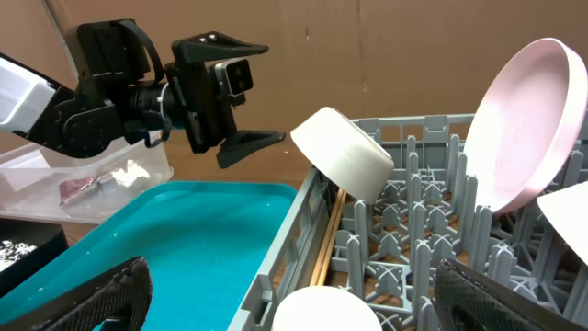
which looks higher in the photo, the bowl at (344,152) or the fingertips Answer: the bowl at (344,152)
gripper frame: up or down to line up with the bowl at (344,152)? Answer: down
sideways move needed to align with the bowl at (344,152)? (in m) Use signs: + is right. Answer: 0.048
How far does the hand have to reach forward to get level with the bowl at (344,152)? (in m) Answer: 0.181
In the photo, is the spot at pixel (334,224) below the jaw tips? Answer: no
